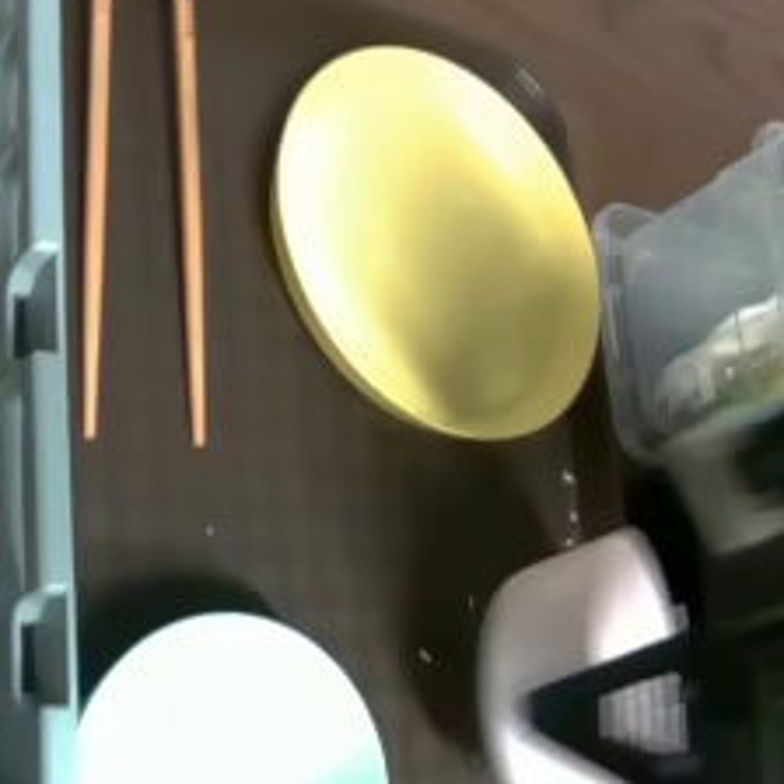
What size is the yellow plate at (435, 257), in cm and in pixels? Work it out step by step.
Physical size ≈ 18.6 cm
Edges: (333, 61), (534, 430)
Apparent size = √((534 − 333)² + (430 − 61)²) = 420 px
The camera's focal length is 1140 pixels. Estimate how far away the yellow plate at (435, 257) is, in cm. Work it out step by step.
Depth = focal length × physical size ÷ apparent size = 1140 × 18.6 ÷ 420 = 50.5 cm
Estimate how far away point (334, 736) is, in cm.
40.2
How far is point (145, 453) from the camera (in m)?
0.426
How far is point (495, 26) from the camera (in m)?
0.585
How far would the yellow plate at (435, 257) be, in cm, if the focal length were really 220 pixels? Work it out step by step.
Depth = focal length × physical size ÷ apparent size = 220 × 18.6 ÷ 420 = 9.7 cm
